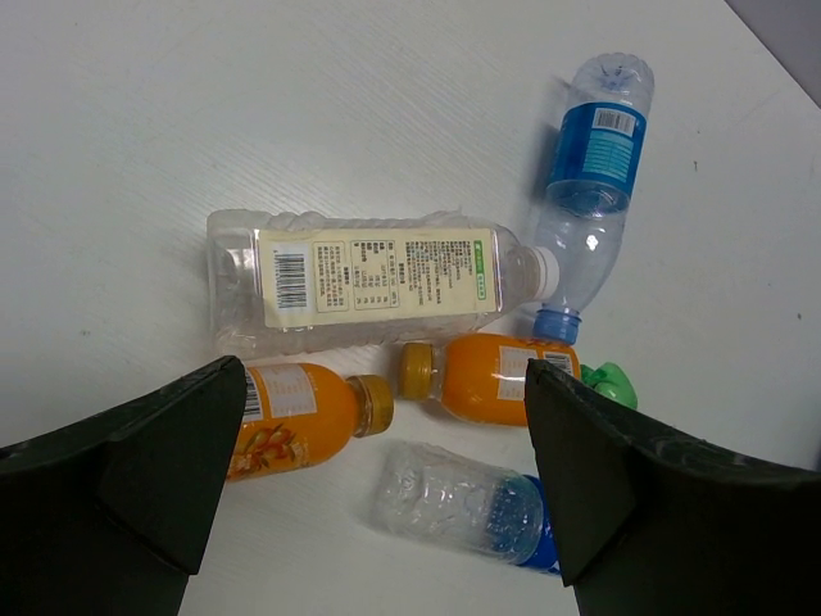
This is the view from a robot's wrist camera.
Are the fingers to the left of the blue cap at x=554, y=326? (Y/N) Y.
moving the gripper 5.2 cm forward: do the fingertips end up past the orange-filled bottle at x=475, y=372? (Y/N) N.
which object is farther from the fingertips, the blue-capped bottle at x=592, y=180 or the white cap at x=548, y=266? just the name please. The blue-capped bottle.
